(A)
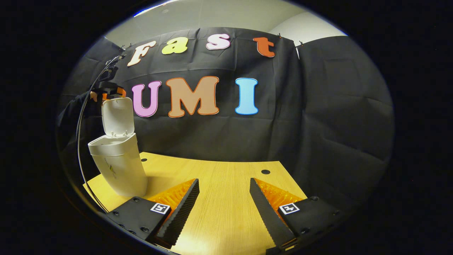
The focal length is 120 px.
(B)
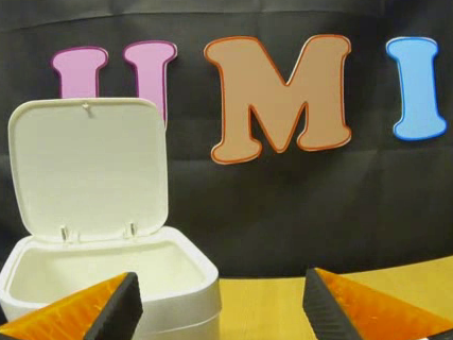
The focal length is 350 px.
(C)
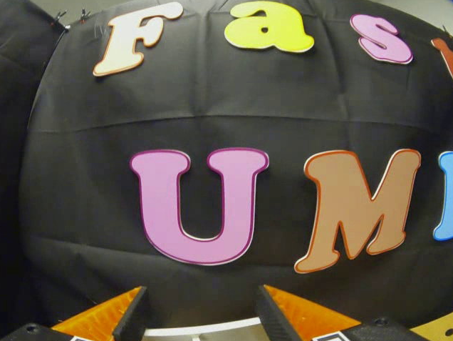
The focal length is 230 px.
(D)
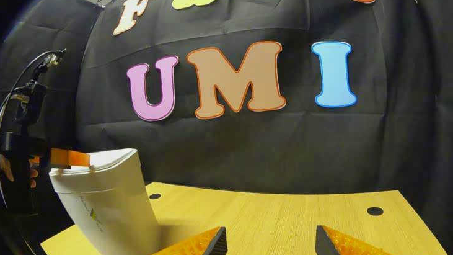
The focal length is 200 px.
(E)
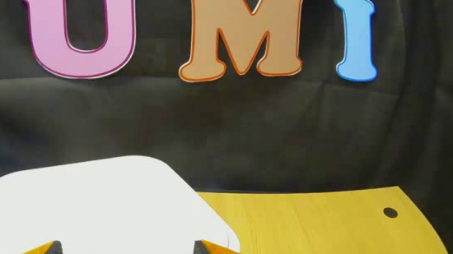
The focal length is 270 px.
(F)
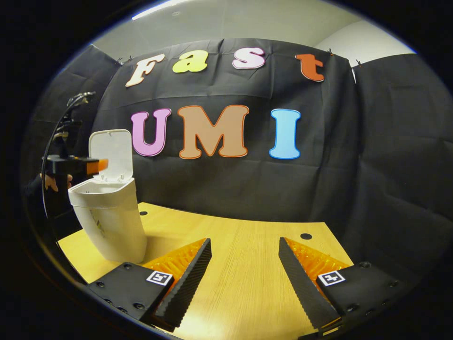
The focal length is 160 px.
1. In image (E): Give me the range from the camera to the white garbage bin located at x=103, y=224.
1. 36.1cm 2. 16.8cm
2
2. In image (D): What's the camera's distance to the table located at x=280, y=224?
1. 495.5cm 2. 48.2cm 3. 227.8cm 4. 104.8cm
2
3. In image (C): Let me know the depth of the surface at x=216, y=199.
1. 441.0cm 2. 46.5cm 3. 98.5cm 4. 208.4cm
2
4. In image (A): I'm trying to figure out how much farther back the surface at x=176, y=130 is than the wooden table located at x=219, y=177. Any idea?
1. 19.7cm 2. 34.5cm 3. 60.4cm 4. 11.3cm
1
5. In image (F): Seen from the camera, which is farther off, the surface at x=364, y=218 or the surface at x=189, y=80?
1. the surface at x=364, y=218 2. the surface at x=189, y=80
2
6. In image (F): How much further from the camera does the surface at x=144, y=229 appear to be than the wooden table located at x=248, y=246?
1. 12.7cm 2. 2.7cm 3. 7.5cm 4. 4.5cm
3
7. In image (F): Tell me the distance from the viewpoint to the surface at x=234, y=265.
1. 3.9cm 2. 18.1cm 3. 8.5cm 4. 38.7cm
4
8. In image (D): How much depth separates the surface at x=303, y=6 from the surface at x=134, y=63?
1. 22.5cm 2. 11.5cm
1
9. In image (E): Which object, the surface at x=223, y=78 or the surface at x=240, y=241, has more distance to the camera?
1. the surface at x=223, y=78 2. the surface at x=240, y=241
1
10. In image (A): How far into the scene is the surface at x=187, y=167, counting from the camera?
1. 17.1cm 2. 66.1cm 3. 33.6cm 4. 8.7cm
2
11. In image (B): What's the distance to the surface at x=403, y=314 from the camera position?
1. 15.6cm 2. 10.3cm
2
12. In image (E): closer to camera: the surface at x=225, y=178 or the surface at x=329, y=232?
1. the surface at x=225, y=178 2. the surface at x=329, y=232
2
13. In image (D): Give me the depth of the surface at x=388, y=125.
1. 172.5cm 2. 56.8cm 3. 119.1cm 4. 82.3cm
2
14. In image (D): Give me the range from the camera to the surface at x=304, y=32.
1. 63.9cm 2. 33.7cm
1
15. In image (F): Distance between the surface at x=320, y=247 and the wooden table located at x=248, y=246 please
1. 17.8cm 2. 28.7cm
2
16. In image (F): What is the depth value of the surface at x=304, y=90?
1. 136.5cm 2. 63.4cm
2
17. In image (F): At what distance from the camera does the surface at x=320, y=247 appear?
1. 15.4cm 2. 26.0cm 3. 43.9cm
3
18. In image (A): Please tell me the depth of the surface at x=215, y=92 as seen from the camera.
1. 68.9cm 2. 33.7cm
1
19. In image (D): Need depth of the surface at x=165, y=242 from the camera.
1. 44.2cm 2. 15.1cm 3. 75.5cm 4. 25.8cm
1
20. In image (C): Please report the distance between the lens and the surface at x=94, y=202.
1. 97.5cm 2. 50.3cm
2
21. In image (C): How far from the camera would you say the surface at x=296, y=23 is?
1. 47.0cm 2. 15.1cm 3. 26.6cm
1
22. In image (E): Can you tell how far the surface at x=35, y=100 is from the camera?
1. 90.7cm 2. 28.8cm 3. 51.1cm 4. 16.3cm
3
